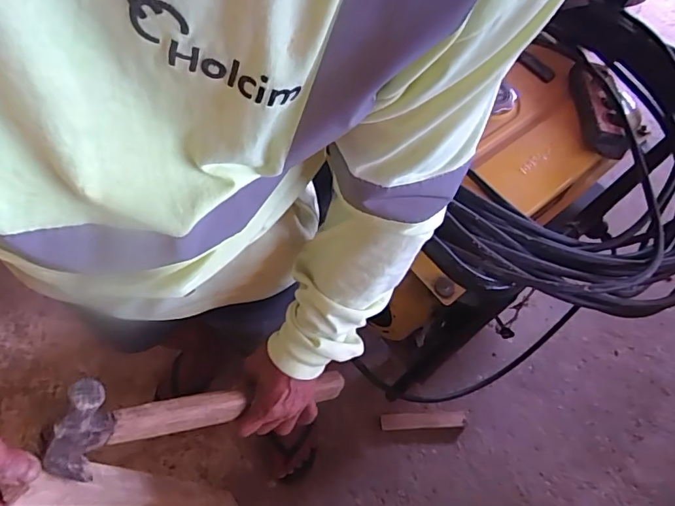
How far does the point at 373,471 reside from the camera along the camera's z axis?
3.638ft

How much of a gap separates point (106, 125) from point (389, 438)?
3.499 ft

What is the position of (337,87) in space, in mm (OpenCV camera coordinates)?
(0, -79, 230)

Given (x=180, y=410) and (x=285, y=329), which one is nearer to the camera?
(x=180, y=410)

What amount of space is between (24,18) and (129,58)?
0.042m

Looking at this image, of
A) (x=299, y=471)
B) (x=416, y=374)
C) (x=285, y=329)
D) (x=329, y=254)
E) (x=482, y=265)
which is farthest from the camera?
(x=299, y=471)

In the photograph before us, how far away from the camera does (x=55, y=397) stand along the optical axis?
1116mm

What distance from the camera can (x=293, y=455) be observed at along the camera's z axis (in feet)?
3.522

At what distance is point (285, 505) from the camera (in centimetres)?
105.6

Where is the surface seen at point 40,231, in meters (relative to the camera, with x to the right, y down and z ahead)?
(-0.168, -0.012, 0.270)

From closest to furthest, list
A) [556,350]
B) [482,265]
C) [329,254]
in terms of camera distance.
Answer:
[329,254]
[482,265]
[556,350]

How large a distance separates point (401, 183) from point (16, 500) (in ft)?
1.233

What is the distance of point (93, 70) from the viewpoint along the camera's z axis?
21.6 cm

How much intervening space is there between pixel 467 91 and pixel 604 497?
1221 millimetres

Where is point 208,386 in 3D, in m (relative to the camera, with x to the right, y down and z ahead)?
(-0.316, 0.328, 1.180)

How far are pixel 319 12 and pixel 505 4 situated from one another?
7.7cm

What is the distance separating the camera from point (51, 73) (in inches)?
8.02

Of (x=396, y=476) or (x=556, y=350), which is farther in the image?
(x=556, y=350)

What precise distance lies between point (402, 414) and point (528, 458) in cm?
31.4

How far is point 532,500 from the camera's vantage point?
111.6 centimetres

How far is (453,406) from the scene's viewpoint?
1.194m

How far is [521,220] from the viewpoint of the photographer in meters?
0.691

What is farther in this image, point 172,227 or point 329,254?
point 329,254
